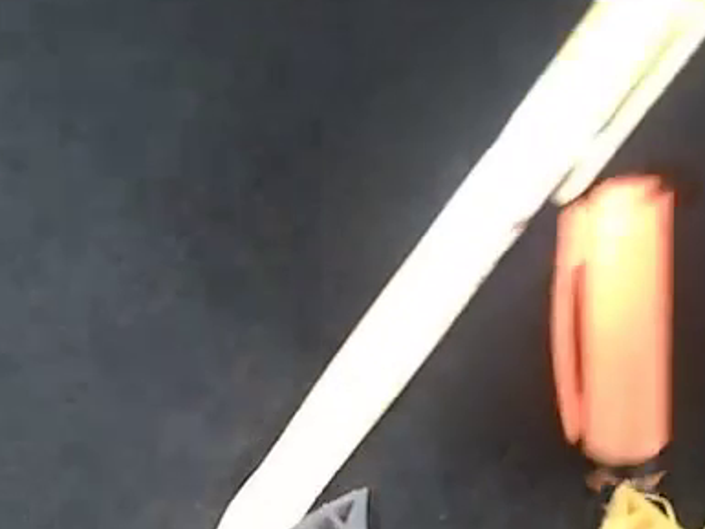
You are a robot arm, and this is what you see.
Measured across, the orange-capped marker at (612, 271) comes to 0.7 inches.
The orange-capped marker at (612, 271) sits 5.0 inches from the camera.
Physically, the orange-capped marker at (612, 271) is about 1.9 inches in length.
